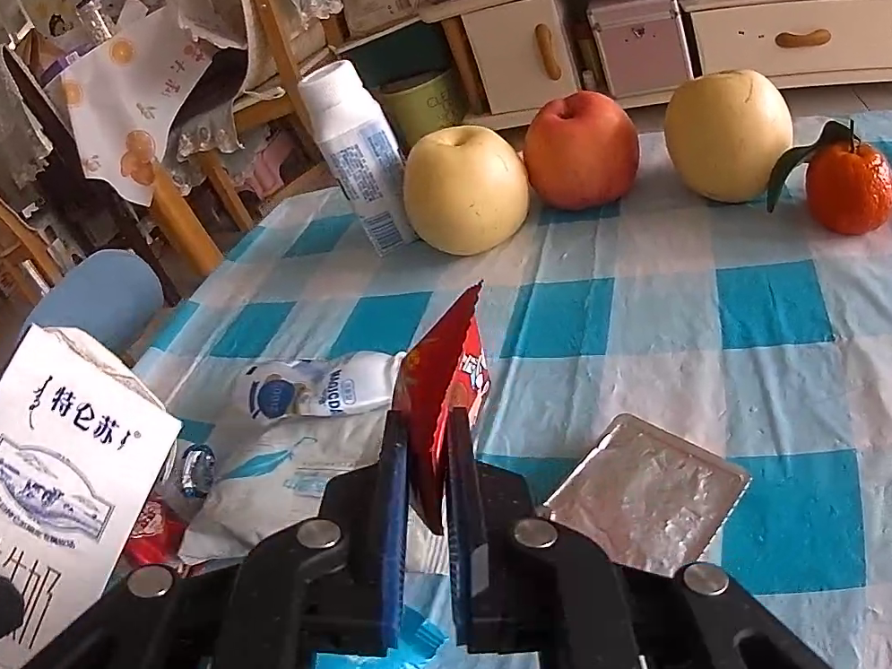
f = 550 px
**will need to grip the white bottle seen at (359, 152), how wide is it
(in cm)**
4.8

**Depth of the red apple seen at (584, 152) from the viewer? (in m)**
0.311

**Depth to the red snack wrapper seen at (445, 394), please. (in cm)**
11.8

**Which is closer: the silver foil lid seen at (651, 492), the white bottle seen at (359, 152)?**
silver foil lid

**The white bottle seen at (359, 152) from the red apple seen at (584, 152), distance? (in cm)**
14.2

